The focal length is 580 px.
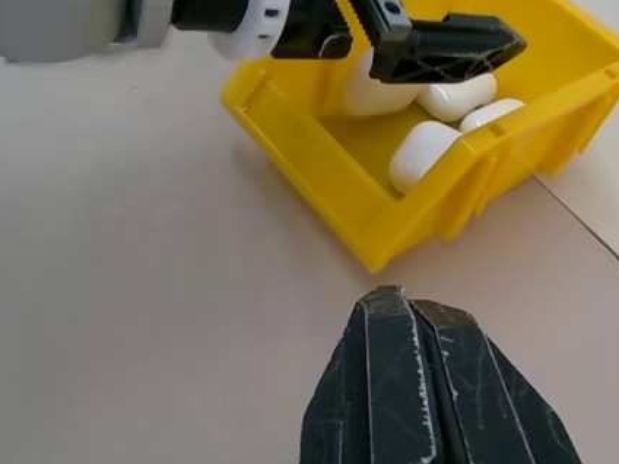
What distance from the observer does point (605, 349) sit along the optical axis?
25.4cm

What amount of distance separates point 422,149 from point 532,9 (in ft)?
0.336

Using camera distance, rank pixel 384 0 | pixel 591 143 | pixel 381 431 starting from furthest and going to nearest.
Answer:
1. pixel 591 143
2. pixel 384 0
3. pixel 381 431

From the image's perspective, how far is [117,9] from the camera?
175 millimetres

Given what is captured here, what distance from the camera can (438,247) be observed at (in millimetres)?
277

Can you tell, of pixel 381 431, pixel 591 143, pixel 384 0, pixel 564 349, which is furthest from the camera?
pixel 591 143

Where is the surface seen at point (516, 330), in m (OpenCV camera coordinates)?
(0.094, 0.045, 0.253)

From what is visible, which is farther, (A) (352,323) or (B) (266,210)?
(B) (266,210)

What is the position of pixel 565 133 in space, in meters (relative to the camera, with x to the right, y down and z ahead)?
(0.132, -0.051, 0.292)

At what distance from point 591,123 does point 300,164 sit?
154 millimetres

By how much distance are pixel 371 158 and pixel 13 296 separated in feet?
0.569

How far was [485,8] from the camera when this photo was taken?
1.058 ft

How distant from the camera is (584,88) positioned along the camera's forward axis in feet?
0.849

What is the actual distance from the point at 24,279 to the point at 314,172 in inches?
4.86

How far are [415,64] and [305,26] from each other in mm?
43

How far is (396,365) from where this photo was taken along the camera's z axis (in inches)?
2.63

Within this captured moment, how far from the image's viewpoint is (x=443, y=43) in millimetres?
214

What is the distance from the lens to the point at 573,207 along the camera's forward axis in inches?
12.20

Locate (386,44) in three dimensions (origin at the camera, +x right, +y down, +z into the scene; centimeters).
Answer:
(2.6, -6.2, 19.4)

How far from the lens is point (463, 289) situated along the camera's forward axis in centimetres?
26.2

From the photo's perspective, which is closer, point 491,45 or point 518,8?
point 491,45

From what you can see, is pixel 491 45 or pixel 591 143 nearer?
pixel 491 45

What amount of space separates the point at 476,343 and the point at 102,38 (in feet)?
0.495
